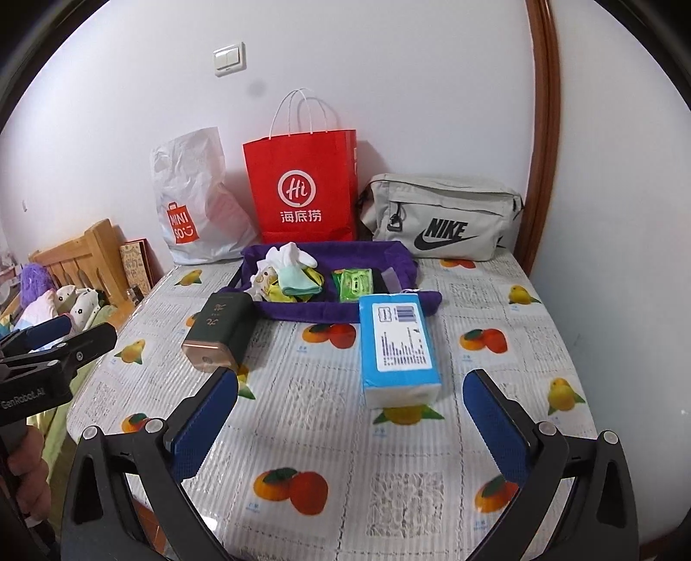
The point at 140,206 appears at a camera distance of 683 mm.
Looking through the camera, the point at 559,275 is about 527 mm away.
distance from the point at 211,326 to the point at 140,206 is roughly 729 mm
The camera is separated from the point at 211,326 by 347 mm.
